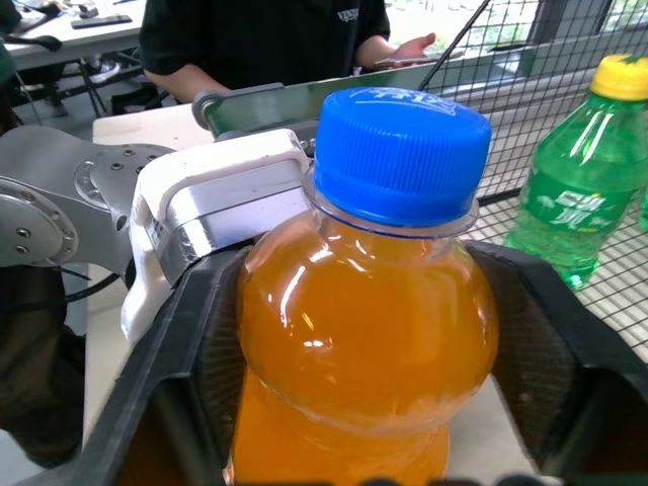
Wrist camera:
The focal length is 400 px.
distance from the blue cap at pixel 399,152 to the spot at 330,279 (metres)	0.03
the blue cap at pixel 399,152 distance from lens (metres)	0.06
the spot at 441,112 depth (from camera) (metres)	0.07
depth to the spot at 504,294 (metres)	0.08
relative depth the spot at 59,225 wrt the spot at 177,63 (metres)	-0.62
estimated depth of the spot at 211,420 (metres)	0.06
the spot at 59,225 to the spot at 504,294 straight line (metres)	0.20
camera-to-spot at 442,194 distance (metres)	0.06
